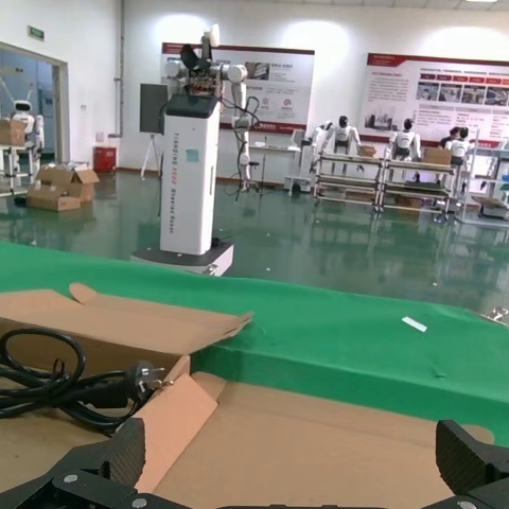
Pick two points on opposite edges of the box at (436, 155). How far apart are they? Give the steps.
True size ~ 35.4 cm
Edges: (424, 154), (451, 158)
Size in the image = sqrt((451 - 424)**2 + (158 - 154)**2) = 27 px
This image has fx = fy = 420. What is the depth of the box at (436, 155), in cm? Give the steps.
Depth = focal length * true size / size in the image = 420 * 35.4 / 27 = 550.7 cm
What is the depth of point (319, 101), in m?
6.275
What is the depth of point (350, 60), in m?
6.085
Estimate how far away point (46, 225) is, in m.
4.037
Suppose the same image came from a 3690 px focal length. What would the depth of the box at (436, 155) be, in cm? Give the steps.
Depth = focal length * true size / size in the image = 3690 * 35.4 / 27 = 4838.0 cm
